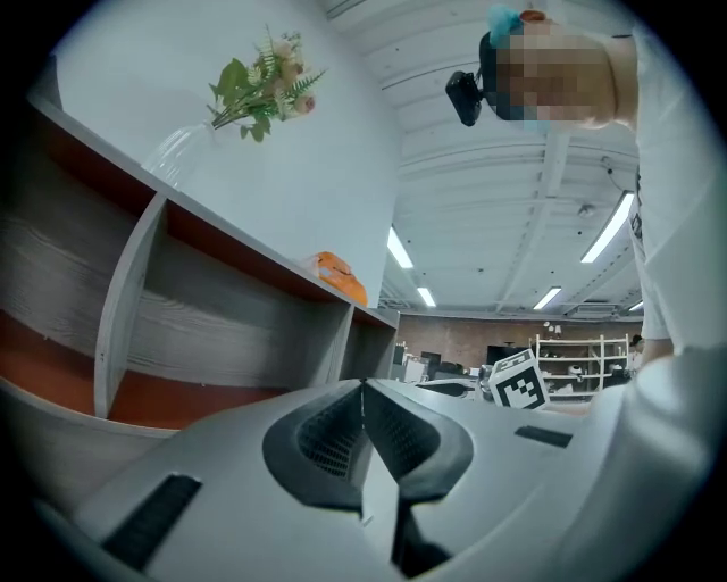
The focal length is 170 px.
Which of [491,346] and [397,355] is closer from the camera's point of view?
[397,355]

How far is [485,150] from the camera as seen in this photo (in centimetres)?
112.9

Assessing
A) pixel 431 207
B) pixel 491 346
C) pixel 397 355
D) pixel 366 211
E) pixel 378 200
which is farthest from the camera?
pixel 491 346

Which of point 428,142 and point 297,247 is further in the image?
point 428,142

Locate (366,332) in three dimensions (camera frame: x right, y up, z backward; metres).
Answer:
(0.005, -0.140, -0.575)

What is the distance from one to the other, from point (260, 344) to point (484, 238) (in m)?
2.942

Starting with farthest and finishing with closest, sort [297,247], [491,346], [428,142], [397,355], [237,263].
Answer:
[491,346]
[397,355]
[428,142]
[297,247]
[237,263]

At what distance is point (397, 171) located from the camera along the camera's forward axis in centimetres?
97.1

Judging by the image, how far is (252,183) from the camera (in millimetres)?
272

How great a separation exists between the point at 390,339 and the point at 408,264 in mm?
2242

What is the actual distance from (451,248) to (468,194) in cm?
111.2

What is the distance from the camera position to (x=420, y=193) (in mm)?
1841

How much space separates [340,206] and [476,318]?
539.5 centimetres

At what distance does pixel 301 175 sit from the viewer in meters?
0.371

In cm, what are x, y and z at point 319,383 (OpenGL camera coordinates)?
(-8.5, -17.4, -29.5)

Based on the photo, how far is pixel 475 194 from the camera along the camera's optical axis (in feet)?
5.340

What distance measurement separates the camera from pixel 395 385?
9.6 centimetres

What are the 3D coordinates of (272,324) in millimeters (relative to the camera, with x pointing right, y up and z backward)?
(-188, -67, -319)

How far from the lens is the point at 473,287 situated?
12.209 feet

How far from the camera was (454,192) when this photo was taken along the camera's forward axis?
1.690 m

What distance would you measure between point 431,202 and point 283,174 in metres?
2.074

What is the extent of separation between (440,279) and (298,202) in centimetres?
387.8

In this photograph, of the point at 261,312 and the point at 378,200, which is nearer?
the point at 261,312
